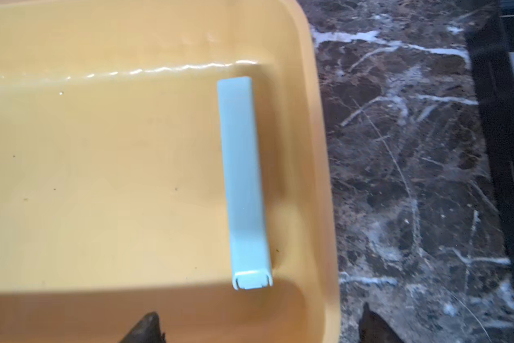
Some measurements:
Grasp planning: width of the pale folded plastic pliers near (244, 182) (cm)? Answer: 2.6 cm
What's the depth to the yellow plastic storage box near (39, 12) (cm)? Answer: 19.5 cm
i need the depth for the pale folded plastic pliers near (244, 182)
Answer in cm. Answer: 19.3 cm
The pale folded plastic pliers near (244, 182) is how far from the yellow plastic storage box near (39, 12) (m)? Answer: 0.184 m
